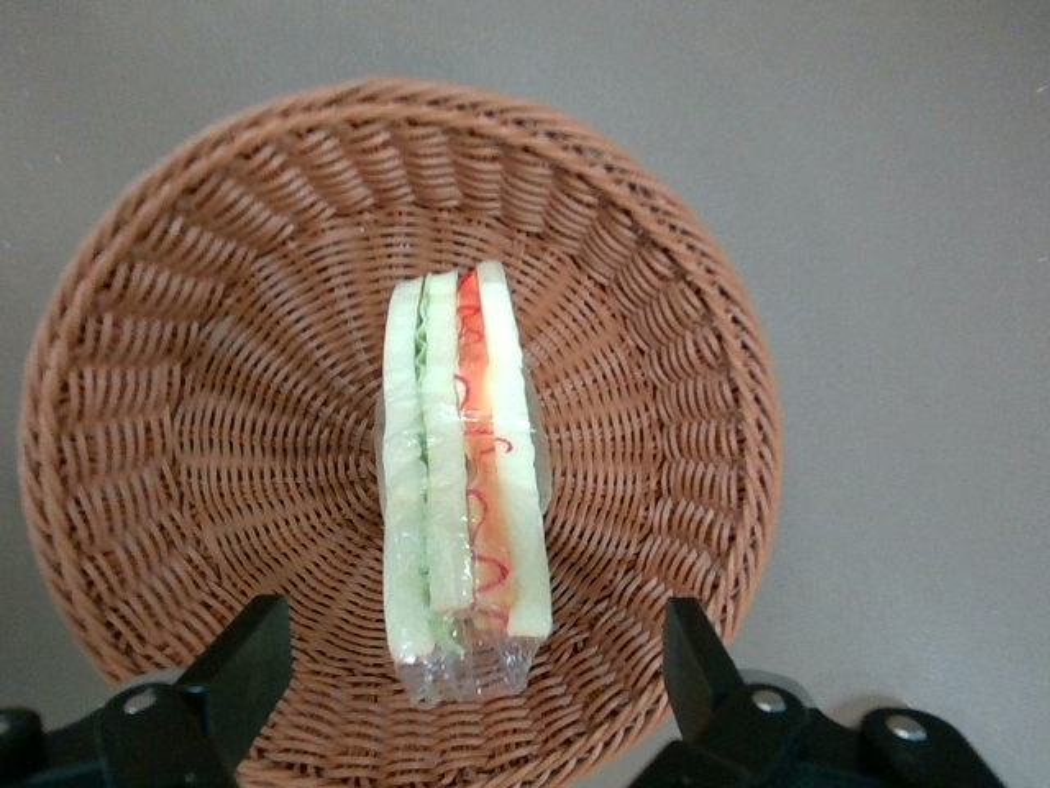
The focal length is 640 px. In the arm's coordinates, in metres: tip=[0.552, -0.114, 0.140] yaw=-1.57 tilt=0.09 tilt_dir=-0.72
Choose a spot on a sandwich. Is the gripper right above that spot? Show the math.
Sandwich: pixel (460, 476)
Going straight down, the gripper lands at: (482, 581)
Offset right in the image ≈ -0.006 m
Offset up in the image ≈ 0.027 m
Image right, in the arm's axes = (cos(yaw), sin(yaw)) = (cos(-1.57), sin(-1.57)) = (0.001, -1.000)
Image up, in the arm's axes = (-sin(yaw), cos(yaw)) = (1.000, 0.001)
Move = offset right × image right + offset up × image up = -0.006 × (0.001, -1.000) + 0.027 × (1.000, 0.001) = (0.027, 0.006) m
New position = tip + move = (0.552, -0.114) + (0.027, 0.006) = (0.579, -0.108) m
Distance to move = √(0.027² + 0.006²) = 0.028 m
Lined up (within 0.02 m)? 0.028 ≥ 0.02, so no
